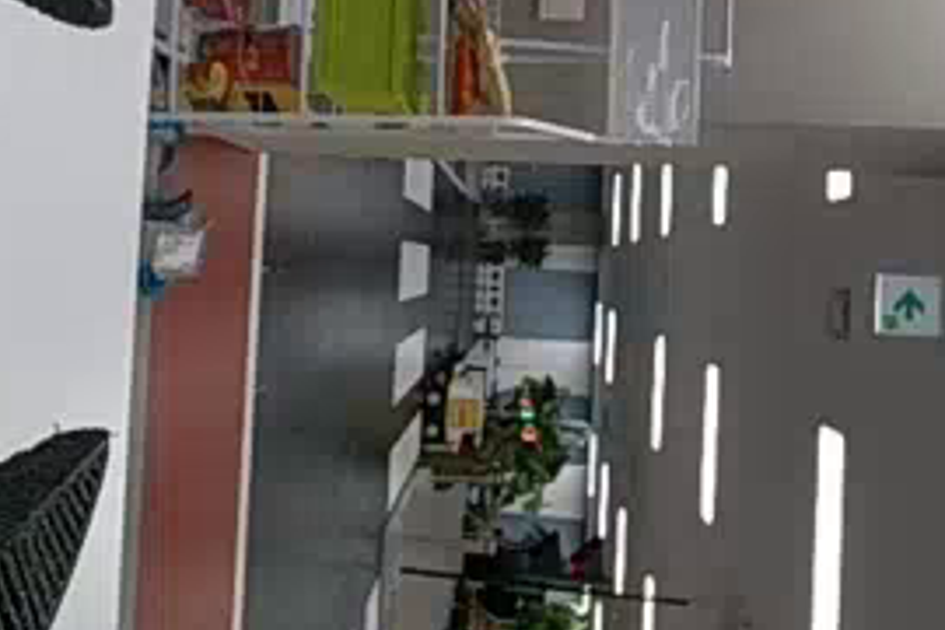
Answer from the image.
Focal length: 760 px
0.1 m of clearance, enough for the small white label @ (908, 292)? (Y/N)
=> N
